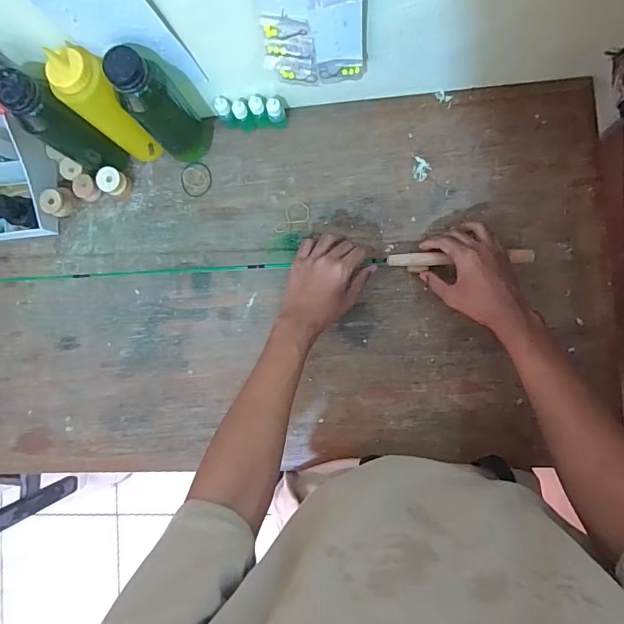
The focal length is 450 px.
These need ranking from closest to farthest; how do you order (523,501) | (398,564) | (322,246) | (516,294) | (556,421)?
(398,564), (523,501), (556,421), (516,294), (322,246)

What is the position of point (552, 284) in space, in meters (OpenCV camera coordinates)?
(0.306, -0.035, 0.577)

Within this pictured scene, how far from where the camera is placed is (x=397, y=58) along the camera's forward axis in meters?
0.54

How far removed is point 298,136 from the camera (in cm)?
63.2

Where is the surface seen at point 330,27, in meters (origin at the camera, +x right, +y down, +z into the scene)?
(0.018, -0.281, 0.447)

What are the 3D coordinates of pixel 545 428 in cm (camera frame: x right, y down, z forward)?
(22.0, 11.0, 42.7)

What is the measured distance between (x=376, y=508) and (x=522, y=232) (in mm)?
412

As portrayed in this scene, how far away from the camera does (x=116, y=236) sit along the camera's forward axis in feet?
2.15

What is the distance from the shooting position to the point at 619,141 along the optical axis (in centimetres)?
67.1

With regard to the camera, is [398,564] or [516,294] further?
[516,294]

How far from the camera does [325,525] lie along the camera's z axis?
33.2 centimetres

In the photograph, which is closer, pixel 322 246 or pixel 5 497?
pixel 322 246

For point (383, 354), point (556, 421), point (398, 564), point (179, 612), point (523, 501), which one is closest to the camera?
point (179, 612)

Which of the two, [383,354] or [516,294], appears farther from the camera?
[383,354]

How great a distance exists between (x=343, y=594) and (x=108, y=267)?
0.55 metres

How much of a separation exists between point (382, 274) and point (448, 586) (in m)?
0.39

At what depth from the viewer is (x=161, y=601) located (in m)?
0.26

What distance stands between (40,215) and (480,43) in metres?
0.61

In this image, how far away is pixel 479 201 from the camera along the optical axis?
23.38 inches

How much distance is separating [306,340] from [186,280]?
23.1 cm

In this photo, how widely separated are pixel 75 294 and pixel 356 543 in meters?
0.54

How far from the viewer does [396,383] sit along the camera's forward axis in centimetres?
60.0

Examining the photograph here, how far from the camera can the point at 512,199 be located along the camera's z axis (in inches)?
23.22
